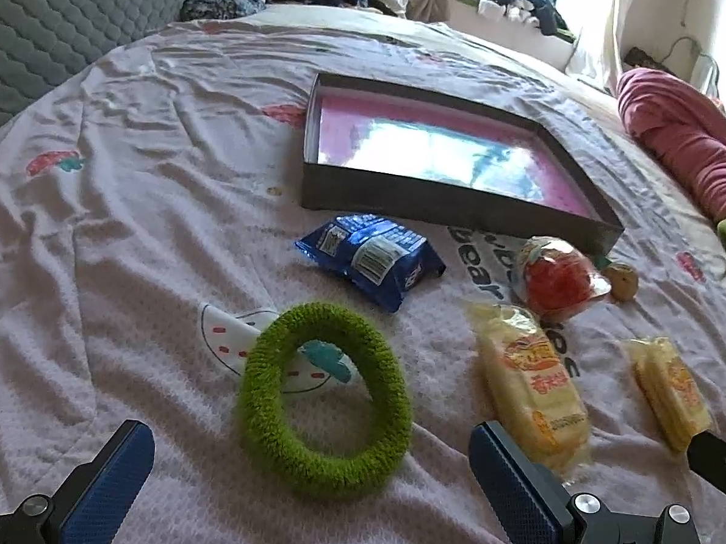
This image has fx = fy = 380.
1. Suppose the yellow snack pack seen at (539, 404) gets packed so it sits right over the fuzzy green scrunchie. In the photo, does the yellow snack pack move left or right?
left
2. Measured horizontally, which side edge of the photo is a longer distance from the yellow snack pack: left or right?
left
